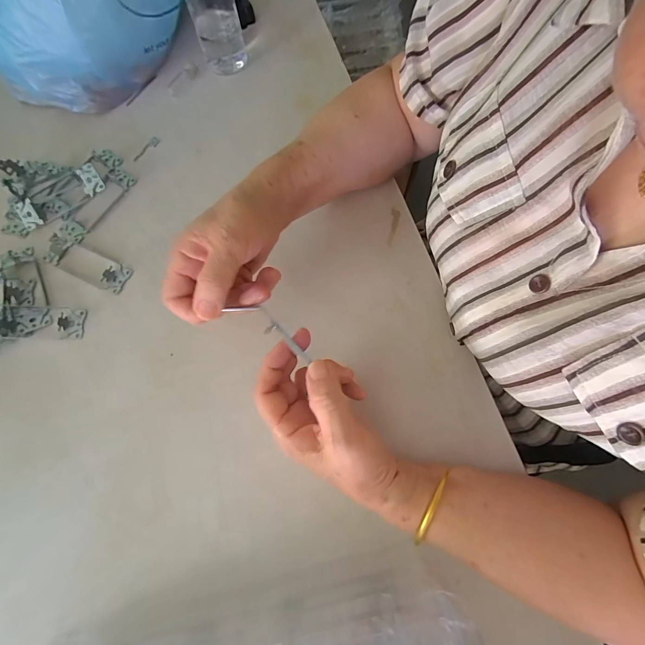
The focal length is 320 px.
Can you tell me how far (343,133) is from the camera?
32.2 cm

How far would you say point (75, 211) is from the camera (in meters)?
0.39

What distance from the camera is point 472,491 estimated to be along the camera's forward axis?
0.26m

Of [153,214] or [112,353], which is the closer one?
[112,353]

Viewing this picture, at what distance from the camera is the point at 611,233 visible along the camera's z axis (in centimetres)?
18.7

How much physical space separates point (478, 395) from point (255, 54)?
53.4cm

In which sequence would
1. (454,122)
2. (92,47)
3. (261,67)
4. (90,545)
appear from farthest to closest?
(261,67) > (92,47) > (90,545) > (454,122)

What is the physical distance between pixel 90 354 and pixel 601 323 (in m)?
0.44

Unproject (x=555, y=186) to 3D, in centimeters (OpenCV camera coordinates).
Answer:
(14.6, -8.6, 20.3)

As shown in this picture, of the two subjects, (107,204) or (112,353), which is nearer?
(112,353)

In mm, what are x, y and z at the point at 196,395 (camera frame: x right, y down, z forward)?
(-129, 75, 331)

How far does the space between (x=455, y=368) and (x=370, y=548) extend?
190 millimetres

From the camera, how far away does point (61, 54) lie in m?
0.38

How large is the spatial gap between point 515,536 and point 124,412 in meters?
0.36

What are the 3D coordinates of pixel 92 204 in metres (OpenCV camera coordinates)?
(-0.276, -0.142, 0.387)

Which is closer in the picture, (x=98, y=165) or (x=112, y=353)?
(x=112, y=353)

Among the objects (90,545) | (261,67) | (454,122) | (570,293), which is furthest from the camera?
(261,67)

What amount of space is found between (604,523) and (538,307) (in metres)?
0.19

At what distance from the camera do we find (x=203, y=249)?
0.858ft

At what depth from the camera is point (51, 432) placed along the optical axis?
325 millimetres

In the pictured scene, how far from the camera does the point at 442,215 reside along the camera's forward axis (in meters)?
0.26

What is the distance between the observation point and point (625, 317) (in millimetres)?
175

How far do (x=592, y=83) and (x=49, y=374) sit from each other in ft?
1.61
